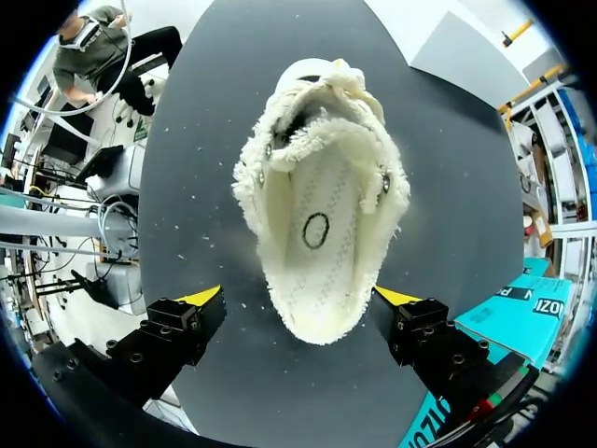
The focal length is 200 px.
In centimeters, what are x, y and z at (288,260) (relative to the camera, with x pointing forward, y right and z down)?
(16.8, -1.0, 3.4)

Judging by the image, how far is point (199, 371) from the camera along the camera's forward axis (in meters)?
0.166

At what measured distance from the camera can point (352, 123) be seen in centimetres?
7.3

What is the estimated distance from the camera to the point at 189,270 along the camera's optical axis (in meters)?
0.175

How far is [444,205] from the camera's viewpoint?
19.3cm

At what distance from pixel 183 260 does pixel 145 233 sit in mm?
61

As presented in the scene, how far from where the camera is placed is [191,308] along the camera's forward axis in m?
0.074

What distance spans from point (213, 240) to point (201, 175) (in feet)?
0.221

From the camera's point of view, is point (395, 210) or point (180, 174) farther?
point (180, 174)

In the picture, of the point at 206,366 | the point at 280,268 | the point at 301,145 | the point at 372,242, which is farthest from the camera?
the point at 206,366

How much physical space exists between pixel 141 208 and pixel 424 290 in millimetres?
344

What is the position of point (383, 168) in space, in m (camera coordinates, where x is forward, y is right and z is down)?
(0.089, 0.041, -0.026)

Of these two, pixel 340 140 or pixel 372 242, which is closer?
pixel 340 140

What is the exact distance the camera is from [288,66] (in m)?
0.195

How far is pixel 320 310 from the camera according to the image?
0.163 meters

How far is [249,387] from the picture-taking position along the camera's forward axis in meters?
0.168

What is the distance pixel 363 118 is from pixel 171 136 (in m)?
0.210

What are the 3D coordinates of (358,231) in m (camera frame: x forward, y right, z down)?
(0.166, 0.051, 0.008)

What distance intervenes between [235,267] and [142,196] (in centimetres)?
14.5

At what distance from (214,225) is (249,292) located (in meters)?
0.073

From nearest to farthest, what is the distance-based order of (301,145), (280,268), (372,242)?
(301,145) < (372,242) < (280,268)

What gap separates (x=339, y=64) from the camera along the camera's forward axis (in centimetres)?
12.3

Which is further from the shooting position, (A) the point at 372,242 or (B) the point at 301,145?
(A) the point at 372,242
